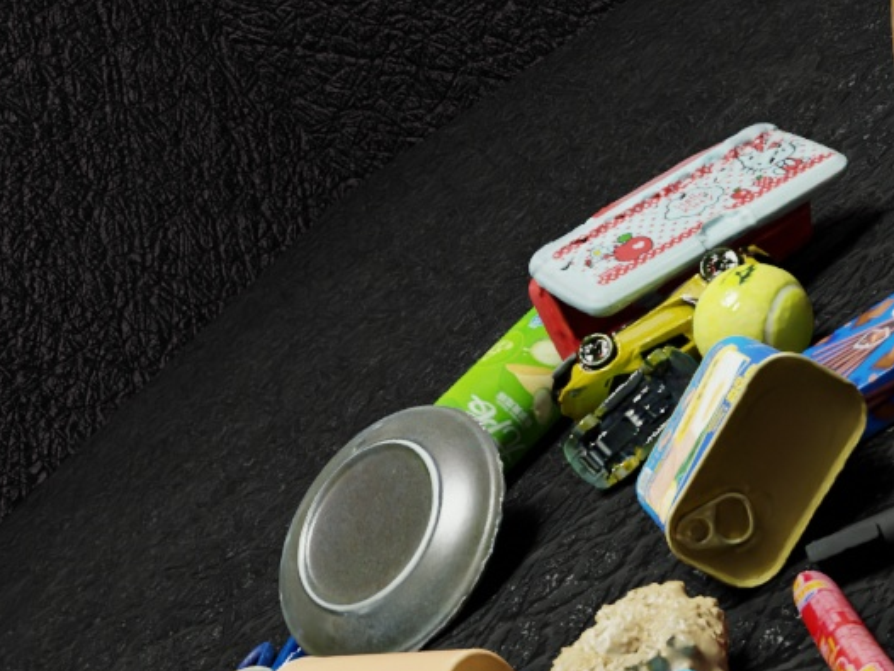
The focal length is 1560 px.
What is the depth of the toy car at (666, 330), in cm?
92.8
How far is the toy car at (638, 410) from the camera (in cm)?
89.5
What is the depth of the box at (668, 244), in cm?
96.5
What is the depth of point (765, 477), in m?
0.677
